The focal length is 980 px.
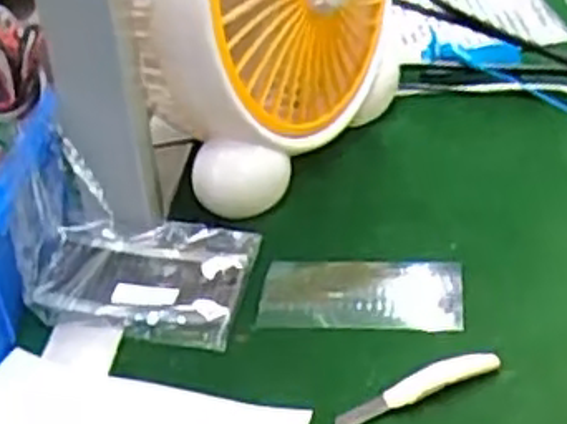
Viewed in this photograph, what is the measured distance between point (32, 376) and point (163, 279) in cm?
9.5

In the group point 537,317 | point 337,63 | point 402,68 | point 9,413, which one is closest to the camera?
point 9,413

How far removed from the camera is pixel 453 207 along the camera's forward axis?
606 mm

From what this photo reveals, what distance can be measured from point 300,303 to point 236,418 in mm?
97

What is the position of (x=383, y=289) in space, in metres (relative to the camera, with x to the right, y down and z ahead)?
(0.056, 0.043, 0.540)

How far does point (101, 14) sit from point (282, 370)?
0.224 m

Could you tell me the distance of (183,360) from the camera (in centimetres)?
49.7

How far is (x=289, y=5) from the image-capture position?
1.893 feet

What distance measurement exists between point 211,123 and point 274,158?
0.045 metres

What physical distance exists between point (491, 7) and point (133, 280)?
18.23 inches

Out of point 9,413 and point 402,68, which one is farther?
point 402,68

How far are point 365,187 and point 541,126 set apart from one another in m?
0.147

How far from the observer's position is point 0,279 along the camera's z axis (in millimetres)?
488

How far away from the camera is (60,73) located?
0.597 metres

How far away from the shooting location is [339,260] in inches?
22.09

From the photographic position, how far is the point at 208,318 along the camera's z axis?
1.692 feet

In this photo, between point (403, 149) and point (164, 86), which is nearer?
point (164, 86)

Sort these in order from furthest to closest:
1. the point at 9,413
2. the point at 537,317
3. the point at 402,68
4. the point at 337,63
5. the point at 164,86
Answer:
the point at 402,68 → the point at 337,63 → the point at 164,86 → the point at 537,317 → the point at 9,413

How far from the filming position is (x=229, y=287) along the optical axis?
0.545 m

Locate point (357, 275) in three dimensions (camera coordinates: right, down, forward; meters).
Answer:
(0.042, 0.036, 0.551)

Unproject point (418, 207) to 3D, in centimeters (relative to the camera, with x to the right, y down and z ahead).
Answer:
(8.3, -0.2, 60.3)

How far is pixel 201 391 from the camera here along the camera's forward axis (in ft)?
1.551

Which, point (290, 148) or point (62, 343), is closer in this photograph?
point (62, 343)
